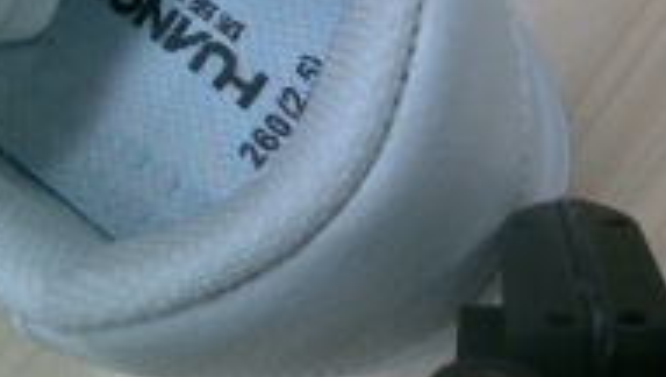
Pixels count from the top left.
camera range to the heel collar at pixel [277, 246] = 8 centimeters
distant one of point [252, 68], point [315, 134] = point [252, 68]
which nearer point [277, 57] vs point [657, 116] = point [277, 57]
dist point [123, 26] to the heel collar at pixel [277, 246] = 8 centimeters
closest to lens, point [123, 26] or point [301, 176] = point [301, 176]
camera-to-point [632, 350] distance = 7 centimeters
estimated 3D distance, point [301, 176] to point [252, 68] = 6 centimeters
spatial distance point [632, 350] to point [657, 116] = 11 centimeters
